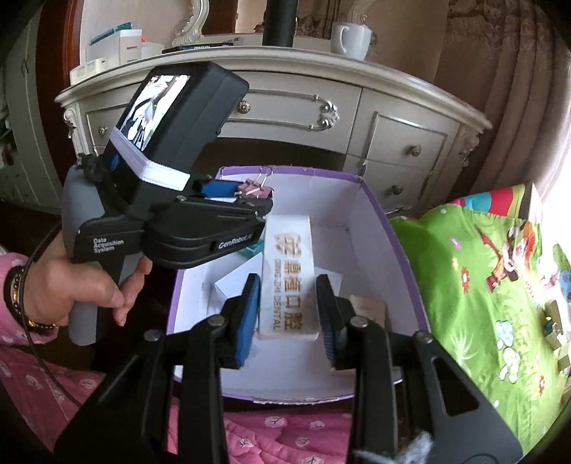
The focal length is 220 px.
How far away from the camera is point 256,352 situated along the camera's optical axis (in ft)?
0.761

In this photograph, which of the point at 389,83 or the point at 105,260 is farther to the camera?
the point at 389,83

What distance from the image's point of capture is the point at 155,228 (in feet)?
0.272

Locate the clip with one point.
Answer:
[254, 189]

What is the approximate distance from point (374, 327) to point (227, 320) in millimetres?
57

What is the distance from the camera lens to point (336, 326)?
76 mm

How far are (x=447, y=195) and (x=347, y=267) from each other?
0.391 meters

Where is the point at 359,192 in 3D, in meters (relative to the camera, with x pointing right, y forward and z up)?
(0.118, 0.346, 0.051)

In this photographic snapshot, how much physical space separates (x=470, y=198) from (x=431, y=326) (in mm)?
229

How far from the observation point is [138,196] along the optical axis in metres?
0.077

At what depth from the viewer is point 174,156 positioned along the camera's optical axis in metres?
0.083

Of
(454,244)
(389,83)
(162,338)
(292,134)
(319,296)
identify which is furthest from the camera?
(292,134)

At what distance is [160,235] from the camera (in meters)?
0.083

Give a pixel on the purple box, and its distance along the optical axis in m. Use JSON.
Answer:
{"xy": [379, 238], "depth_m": 0.280}

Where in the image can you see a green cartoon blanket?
[492, 285]

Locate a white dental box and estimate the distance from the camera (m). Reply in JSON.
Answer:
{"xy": [287, 278], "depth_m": 0.112}

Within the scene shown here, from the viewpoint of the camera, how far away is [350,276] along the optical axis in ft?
1.062

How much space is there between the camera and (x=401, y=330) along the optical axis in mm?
194

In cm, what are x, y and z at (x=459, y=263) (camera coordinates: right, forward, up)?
(19.6, 19.3, -4.6)

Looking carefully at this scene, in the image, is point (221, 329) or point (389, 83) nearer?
point (221, 329)

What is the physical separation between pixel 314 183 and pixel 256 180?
3.74 inches
